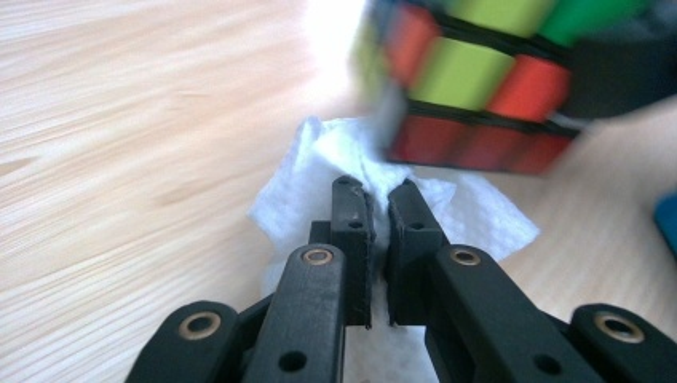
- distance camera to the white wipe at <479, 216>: 11 cm
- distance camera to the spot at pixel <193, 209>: 15 cm
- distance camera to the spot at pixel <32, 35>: 21 cm
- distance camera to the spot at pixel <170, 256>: 14 cm
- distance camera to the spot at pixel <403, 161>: 9 cm
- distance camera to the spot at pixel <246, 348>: 6 cm
